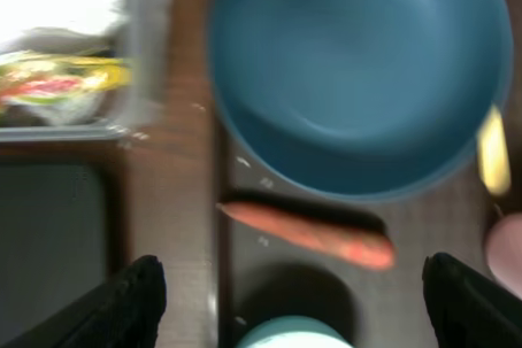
Which direction, right or left, would you tug the dark blue bowl at 361,41 to get it nearer the middle of the image?
Left.
On which side should I place a label so it stays clear of the dark blue bowl at 361,41, left or right?
Left.
